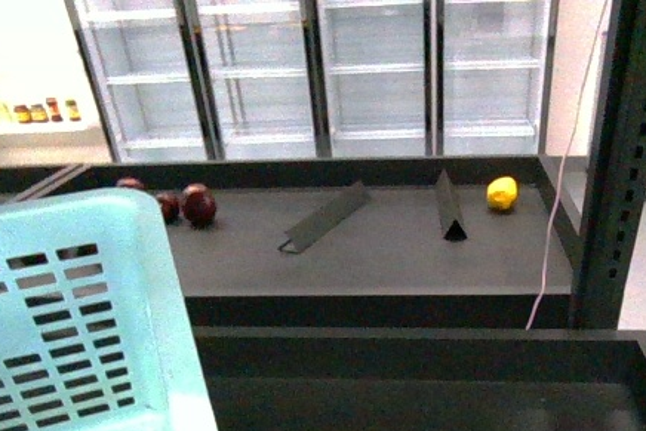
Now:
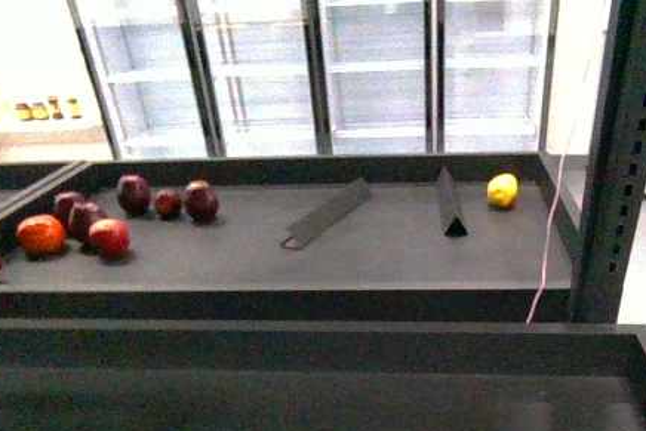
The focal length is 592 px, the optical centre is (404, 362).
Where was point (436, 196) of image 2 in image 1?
[435, 199]
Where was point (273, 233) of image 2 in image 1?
[271, 237]
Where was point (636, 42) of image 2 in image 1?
[637, 45]
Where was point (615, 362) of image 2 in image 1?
[616, 368]
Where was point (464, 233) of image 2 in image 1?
[463, 237]
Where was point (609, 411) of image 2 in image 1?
[610, 418]
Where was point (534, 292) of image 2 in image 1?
[534, 297]
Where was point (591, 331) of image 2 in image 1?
[592, 337]
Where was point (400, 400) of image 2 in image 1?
[399, 407]
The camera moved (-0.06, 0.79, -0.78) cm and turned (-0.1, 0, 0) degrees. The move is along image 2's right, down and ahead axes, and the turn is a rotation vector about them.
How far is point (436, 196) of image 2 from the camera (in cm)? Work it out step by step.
Same point in image 1: (435, 199)
Lens distortion: small
Without the rotation = (435, 199) rotated by (0.1, 0, 0) degrees = (435, 198)
Shift in y = 198 - 196 = 2 px, too small to triangulate
Depth by eye ≈ 143.3 cm
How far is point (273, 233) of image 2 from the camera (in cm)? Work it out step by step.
Same point in image 1: (271, 237)
Lens distortion: small
Without the rotation = (271, 237) rotated by (0.1, 0, 0) degrees = (271, 236)
Shift in y = 236 - 233 = 3 px, too small to triangulate
Depth by eye ≈ 126.4 cm
